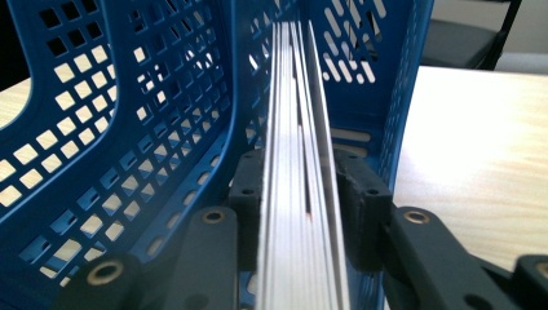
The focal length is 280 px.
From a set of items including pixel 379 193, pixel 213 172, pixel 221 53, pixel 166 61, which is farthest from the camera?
pixel 221 53

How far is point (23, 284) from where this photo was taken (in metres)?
0.146

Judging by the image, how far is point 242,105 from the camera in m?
0.157

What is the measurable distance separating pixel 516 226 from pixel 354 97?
16.7 cm

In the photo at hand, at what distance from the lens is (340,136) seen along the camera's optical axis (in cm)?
29.2

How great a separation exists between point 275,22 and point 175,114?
11.2cm

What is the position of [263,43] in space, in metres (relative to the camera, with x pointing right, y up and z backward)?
(-0.006, 0.068, -0.172)

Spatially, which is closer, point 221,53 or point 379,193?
point 379,193

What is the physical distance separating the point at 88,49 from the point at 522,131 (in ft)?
1.363

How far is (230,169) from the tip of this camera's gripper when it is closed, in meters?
0.055

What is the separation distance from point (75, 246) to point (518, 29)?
69.38 inches

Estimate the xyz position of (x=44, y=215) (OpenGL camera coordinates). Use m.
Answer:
(-0.122, -0.032, -0.149)

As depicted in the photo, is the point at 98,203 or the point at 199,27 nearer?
the point at 98,203

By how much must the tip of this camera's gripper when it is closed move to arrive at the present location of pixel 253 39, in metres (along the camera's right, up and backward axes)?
(-0.020, 0.071, -0.043)

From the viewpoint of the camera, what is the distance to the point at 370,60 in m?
0.255

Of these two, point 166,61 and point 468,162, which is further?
point 468,162

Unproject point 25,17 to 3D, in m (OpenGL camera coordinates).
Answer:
(-0.174, 0.096, -0.196)

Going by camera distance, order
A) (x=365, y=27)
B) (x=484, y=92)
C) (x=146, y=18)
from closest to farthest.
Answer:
(x=146, y=18) < (x=365, y=27) < (x=484, y=92)

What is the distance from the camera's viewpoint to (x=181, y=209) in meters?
0.236

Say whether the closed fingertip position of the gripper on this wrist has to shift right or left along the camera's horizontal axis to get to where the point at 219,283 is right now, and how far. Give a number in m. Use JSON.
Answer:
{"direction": "left", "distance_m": 0.019}

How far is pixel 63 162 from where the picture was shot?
0.235 meters

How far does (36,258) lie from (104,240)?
40 mm

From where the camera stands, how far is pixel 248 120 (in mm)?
169

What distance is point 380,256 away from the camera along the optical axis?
0.075 m

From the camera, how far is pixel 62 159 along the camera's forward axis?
23.3cm

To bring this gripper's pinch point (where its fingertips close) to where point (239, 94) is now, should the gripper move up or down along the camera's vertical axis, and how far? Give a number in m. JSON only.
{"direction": "up", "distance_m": 0.039}

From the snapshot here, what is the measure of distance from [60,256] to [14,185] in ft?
0.204
